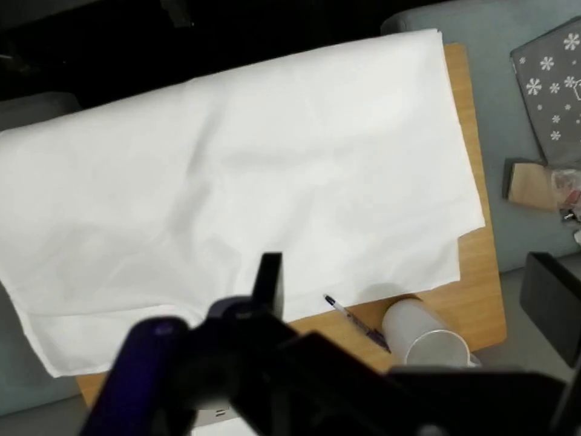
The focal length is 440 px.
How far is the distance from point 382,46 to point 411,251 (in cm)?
30.3

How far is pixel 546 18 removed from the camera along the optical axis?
0.921 metres

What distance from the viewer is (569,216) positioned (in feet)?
3.383

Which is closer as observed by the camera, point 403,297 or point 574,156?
point 403,297

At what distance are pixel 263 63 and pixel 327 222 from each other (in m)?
0.236

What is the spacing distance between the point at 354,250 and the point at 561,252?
71.4 centimetres

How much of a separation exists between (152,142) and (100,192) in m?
0.098

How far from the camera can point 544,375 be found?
0.092 m

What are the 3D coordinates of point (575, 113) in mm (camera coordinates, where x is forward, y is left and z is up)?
(956, -638, 234)

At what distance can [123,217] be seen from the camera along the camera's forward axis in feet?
2.019

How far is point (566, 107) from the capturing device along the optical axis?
37.62 inches

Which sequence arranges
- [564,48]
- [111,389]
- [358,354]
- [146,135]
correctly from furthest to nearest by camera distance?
[564,48]
[358,354]
[146,135]
[111,389]

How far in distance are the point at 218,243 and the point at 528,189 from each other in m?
0.740

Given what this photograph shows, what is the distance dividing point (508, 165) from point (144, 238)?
80.9 centimetres

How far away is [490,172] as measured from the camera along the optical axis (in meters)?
0.995

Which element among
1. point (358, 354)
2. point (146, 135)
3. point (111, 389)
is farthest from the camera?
point (358, 354)

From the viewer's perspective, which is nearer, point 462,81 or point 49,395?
point 462,81

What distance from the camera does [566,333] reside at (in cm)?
12.8

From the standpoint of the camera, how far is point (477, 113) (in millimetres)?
958

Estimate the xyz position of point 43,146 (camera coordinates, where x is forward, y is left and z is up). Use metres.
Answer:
(0.577, 0.308, 0.089)

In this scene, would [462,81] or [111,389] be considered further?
[462,81]

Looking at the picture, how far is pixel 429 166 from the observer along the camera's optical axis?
64.0cm

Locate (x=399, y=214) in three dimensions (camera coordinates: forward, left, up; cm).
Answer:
(65.5, -16.3, 0.5)
